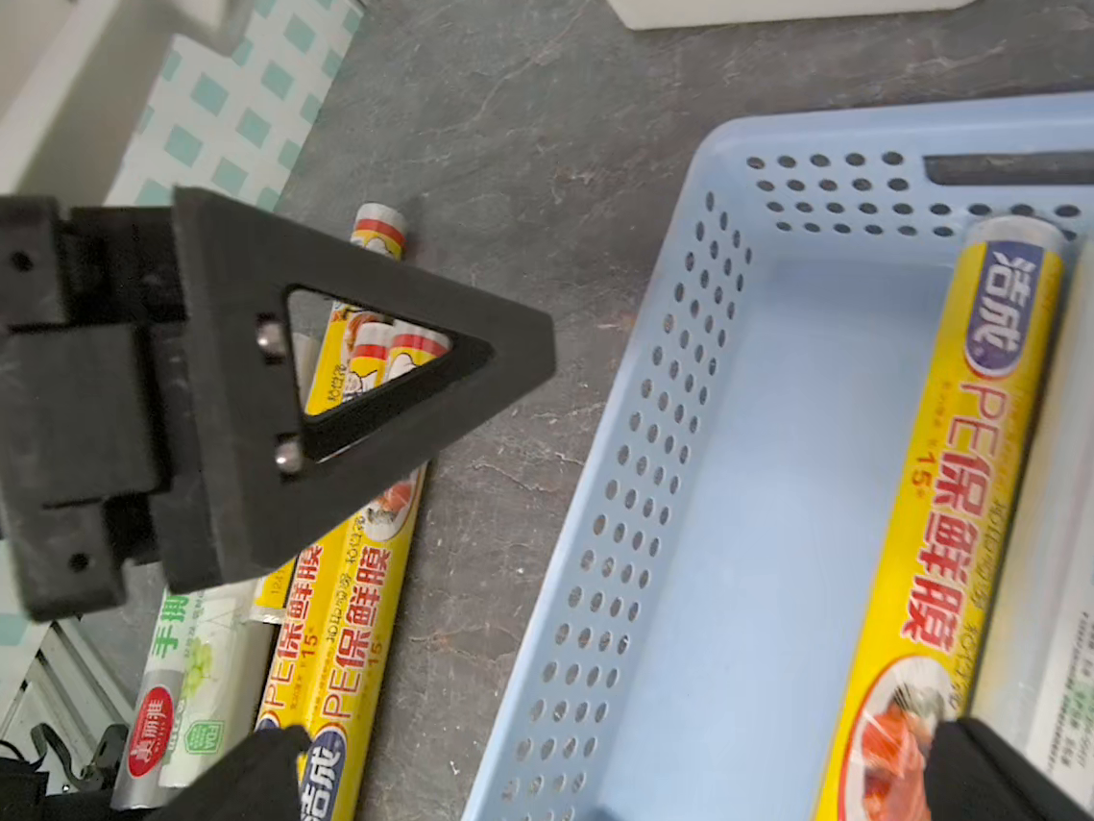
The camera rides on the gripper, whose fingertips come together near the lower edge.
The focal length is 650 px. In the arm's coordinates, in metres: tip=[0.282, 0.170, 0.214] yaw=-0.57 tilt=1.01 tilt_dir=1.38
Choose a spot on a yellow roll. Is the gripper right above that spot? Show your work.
Yellow roll: pixel (960, 548)
Going straight down, the gripper lands at: (856, 762)
Offset right in the image: about 0.045 m
Offset up in the image: about 0.065 m
Image right, in the arm's axes = (cos(yaw), sin(yaw)) = (cos(-0.57), sin(-0.57)) = (0.842, -0.540)
Image up, in the arm's axes = (-sin(yaw), cos(yaw)) = (0.540, 0.842)
Move = offset right * image right + offset up * image up = 0.045 * (0.842, -0.540) + 0.065 * (0.540, 0.842) = (0.073, 0.030) m
New position = tip + move = (0.282, 0.170) + (0.073, 0.030) = (0.355, 0.200) m
Distance to move = sqrt(0.073^2 + 0.030^2) = 0.079 m
Lined up (within 0.02 m)? 0.079 >= 0.02, so no
